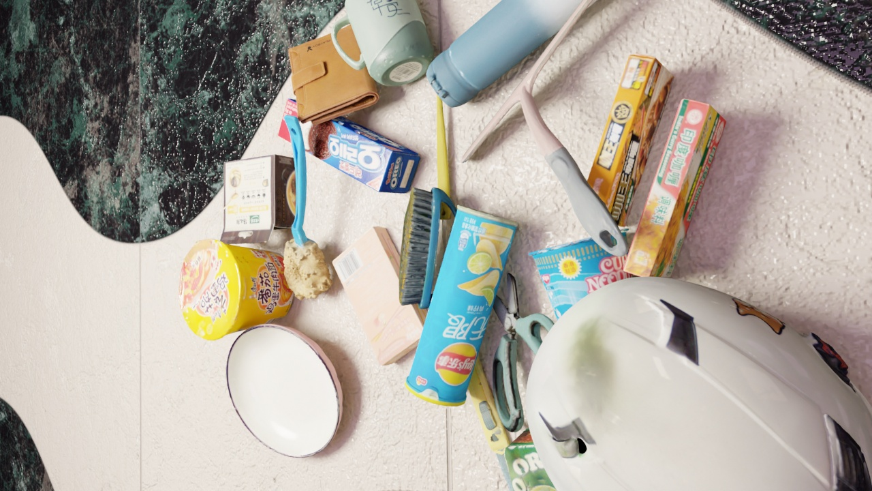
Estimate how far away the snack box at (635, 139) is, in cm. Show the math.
Edges: (654, 57), (606, 206)
Real size across the line of sight ≈ 14.8 cm
Size in pixels = √((654 − 606)² + (206 − 57)²) = 157 px
Focal length ≈ 630 px
Distance from the camera = focal length × real size / size in pixels = 630 × 14.8 / 157 = 59.4 cm
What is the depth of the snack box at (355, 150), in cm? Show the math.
Edges: (310, 127), (413, 179)
Real size across the line of sight ≈ 15.0 cm
Size in pixels = √((413 − 310)² + (179 − 127)²) = 115 px
Distance from the camera = focal length × real size / size in pixels = 630 × 15.0 / 115 = 82.2 cm
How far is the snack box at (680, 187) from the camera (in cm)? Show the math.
Edges: (706, 103), (645, 276)
Real size across the line of sight ≈ 16.6 cm
Size in pixels = √((706 − 645)² + (276 − 103)²) = 183 px
Distance from the camera = focal length × real size / size in pixels = 630 × 16.6 / 183 = 57.1 cm
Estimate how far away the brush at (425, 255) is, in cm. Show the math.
Edges: (436, 188), (410, 304)
Real size across the line of sight ≈ 13.8 cm
Size in pixels = √((436 − 410)² + (304 − 188)²) = 119 px
Distance from the camera = focal length × real size / size in pixels = 630 × 13.8 / 119 = 73.1 cm
